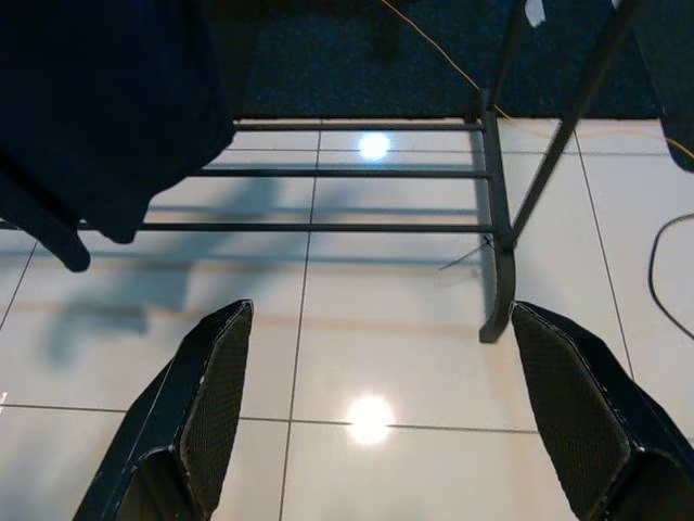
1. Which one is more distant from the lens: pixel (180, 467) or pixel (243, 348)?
pixel (243, 348)
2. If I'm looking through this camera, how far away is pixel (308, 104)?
about 38.1in
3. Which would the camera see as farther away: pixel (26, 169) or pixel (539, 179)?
pixel (539, 179)
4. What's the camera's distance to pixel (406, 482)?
about 25.2in
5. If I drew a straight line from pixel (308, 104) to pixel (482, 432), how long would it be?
about 28.9in
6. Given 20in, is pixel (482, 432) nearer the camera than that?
no
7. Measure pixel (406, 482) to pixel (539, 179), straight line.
about 18.7in
